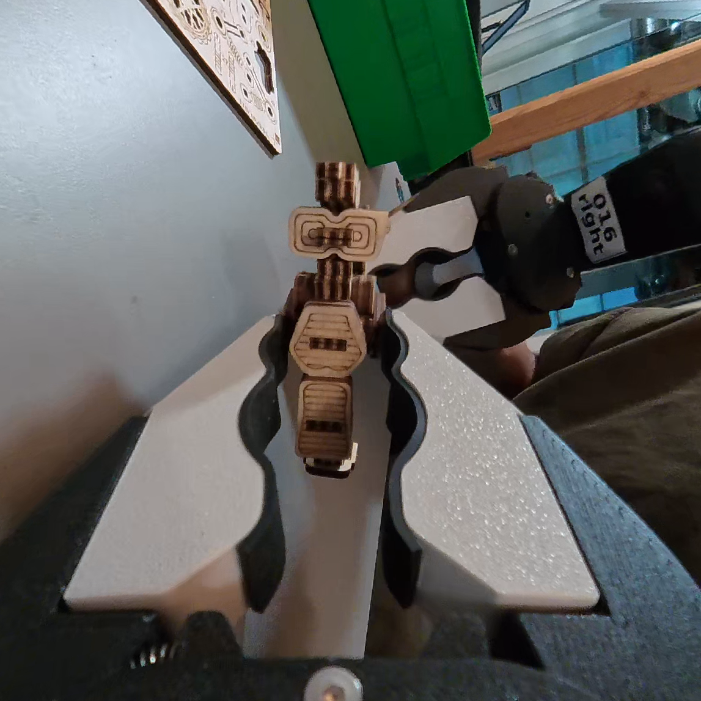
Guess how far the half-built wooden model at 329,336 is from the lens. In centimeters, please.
12.0 centimeters
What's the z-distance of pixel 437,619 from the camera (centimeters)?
7.4 centimeters
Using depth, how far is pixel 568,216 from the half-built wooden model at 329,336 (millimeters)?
208 millimeters
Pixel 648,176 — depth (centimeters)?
21.6 centimeters
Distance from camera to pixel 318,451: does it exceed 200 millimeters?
no
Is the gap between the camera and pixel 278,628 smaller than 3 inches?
no
